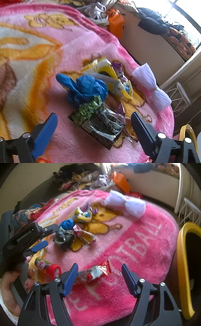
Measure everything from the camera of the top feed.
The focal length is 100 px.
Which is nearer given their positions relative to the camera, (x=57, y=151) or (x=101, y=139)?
(x=57, y=151)

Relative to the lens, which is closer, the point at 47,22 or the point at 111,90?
the point at 111,90

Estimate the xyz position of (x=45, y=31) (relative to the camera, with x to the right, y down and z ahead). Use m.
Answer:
(-0.159, -0.154, 0.257)

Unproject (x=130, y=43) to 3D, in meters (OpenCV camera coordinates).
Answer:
(0.471, -0.591, 1.519)

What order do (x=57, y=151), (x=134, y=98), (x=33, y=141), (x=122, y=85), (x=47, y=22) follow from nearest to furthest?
(x=33, y=141), (x=57, y=151), (x=122, y=85), (x=134, y=98), (x=47, y=22)

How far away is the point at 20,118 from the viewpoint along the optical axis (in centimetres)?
9.9

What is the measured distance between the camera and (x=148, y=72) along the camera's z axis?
29.4 cm

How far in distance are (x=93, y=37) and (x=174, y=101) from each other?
1324mm

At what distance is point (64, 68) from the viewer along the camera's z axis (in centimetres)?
18.8

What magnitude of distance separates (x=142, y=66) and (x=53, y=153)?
0.309m

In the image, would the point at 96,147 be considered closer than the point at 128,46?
Yes

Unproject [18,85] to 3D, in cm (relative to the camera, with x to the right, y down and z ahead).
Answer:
(-11.3, 0.4, 11.4)

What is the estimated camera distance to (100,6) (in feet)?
3.742

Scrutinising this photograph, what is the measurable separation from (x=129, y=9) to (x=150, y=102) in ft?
5.275

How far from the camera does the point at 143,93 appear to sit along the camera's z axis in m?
0.299

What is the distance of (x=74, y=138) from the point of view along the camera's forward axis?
119 millimetres

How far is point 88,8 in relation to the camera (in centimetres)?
109.8

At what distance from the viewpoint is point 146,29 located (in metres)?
1.251

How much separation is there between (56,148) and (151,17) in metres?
1.676

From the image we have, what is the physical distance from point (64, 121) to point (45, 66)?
9.2cm

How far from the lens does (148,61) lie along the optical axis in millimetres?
1433

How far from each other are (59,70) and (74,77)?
0.105 feet

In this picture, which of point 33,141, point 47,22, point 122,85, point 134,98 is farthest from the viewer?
point 47,22
